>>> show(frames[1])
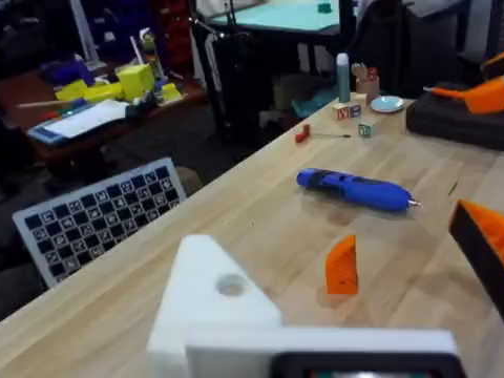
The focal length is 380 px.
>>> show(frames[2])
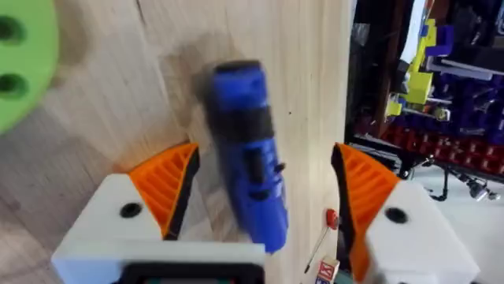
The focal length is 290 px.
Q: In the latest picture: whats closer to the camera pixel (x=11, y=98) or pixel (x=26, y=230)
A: pixel (x=11, y=98)
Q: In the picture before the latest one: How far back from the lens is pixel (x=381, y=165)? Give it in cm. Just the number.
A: 74.1
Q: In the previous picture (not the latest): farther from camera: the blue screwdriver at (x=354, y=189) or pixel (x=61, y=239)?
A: pixel (x=61, y=239)
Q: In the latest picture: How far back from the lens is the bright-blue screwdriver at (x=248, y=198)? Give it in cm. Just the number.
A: 22.9
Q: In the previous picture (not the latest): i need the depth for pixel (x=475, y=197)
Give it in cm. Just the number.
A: 61.0
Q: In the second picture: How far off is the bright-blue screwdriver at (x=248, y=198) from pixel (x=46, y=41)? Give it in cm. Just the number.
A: 16.5
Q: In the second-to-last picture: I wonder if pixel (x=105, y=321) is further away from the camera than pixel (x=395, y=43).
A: No
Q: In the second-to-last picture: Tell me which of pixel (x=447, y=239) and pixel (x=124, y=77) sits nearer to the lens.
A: pixel (x=447, y=239)
